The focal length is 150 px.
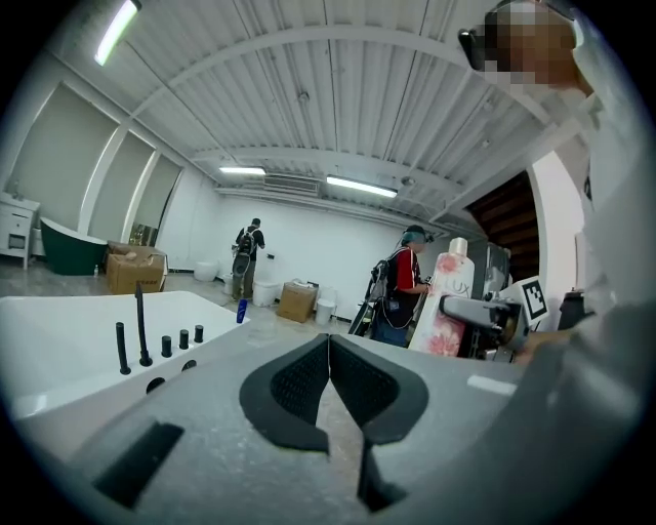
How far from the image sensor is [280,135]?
6.691 feet

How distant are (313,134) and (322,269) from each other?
2.81 m

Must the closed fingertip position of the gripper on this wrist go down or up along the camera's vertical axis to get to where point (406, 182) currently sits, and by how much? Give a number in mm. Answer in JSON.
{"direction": "up", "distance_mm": 1178}

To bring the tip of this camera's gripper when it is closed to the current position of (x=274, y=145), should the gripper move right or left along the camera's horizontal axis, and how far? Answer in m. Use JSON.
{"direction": "left", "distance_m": 0.950}

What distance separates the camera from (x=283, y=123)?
177.3 cm

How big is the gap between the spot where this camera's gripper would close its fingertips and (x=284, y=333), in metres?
2.55

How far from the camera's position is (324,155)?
2235mm

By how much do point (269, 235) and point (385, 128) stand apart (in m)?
3.50

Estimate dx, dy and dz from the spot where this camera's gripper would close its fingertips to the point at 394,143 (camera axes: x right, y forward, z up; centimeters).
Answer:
(90.3, 161.8, 166.1)

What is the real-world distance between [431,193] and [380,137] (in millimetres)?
1534

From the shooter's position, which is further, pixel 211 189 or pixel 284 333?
pixel 211 189

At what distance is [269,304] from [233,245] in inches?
81.86

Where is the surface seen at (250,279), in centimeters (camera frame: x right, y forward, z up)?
(-165.4, 310.7, -41.9)

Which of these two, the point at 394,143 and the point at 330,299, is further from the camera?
the point at 330,299

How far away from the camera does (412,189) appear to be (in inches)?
102.42

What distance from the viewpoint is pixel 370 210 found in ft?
10.76

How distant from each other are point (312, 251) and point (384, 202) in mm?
2142

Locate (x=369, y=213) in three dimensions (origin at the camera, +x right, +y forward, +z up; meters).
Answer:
(0.936, 3.323, 1.037)

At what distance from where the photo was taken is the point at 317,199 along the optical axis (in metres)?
3.42

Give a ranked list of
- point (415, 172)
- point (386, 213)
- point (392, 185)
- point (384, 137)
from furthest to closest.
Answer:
point (386, 213) → point (392, 185) → point (415, 172) → point (384, 137)

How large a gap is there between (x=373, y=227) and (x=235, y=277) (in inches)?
133.60

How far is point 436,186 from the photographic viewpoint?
2.02m

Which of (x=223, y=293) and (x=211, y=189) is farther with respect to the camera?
(x=211, y=189)

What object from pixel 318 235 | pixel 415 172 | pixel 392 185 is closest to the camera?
pixel 415 172

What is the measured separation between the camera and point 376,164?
2.15 meters

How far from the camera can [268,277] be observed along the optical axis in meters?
3.86

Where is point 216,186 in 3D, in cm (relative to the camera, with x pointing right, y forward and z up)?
(-336.3, 384.1, 224.5)
